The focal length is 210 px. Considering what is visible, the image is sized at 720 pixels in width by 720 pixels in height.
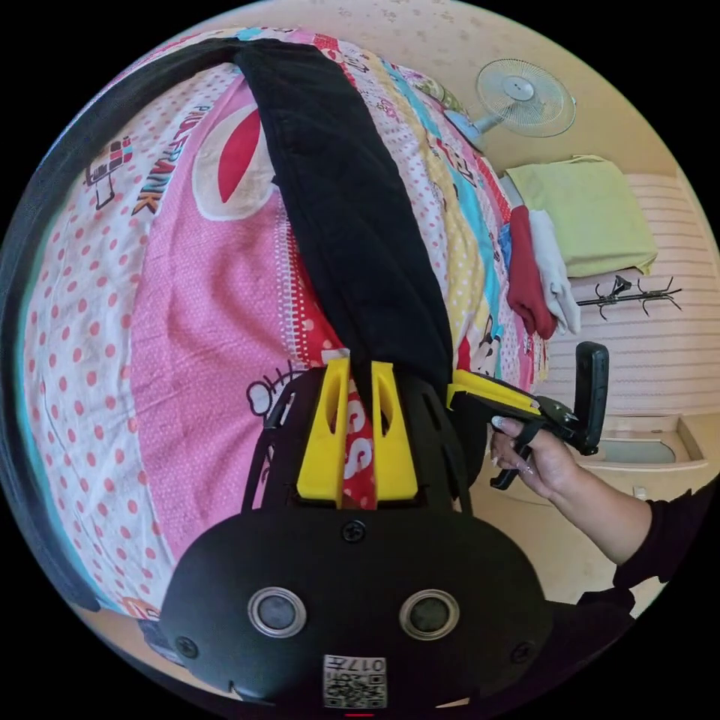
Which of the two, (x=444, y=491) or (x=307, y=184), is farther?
(x=307, y=184)

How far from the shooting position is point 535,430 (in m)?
0.154

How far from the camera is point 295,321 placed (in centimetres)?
14.0

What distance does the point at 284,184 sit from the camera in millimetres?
134

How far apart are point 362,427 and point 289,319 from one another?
3.73 inches

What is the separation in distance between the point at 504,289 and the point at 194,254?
1.940 feet

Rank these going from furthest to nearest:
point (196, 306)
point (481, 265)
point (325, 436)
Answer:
point (481, 265)
point (196, 306)
point (325, 436)

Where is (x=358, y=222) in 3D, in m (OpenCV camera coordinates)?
(-0.004, -0.121, 0.153)

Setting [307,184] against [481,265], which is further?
[481,265]

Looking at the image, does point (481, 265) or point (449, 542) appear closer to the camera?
point (449, 542)

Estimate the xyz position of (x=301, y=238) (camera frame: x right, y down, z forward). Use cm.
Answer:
(-4.7, -9.9, 14.2)

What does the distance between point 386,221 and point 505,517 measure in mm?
1303

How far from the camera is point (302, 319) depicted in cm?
14.3

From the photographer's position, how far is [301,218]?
14.1cm

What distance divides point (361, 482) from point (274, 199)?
240mm

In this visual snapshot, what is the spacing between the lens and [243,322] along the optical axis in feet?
0.394

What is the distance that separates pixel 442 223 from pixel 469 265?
83 mm

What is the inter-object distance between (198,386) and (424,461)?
124mm

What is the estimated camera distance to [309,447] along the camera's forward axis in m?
0.075

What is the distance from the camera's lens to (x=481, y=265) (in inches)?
13.23

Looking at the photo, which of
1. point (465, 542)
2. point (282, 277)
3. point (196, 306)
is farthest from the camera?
point (282, 277)

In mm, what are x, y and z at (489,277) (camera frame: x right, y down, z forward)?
(253, -180, 356)

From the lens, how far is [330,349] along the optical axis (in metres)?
0.151
